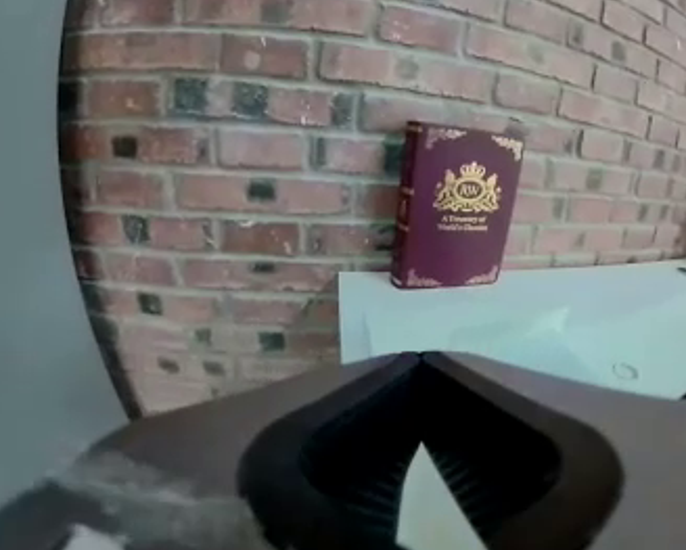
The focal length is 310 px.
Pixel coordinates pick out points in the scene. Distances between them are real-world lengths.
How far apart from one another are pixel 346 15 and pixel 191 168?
0.273 m

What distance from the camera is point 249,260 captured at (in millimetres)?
444

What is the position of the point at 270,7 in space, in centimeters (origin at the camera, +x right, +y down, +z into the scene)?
(-10.2, -30.5, 28.9)

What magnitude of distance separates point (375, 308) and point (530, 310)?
204 millimetres

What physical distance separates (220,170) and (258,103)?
0.319 feet

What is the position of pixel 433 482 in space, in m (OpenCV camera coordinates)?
(0.055, 0.145, 0.203)

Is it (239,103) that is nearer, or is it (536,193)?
(239,103)

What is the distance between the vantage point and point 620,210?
0.447 m

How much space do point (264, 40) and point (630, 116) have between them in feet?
2.002

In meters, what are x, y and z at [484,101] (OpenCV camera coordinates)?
(0.188, -0.231, 0.351)

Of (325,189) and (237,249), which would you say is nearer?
(325,189)

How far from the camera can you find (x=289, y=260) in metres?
0.447

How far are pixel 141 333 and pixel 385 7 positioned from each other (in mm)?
594

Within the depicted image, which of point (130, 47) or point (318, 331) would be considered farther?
point (318, 331)

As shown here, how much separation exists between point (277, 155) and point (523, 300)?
0.384 metres

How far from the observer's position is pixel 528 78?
333 millimetres

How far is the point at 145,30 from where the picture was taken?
29.3 cm

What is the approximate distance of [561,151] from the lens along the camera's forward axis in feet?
1.277

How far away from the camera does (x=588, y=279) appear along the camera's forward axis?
0.449 metres

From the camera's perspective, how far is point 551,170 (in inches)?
15.89

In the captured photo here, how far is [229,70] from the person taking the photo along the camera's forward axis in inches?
12.76
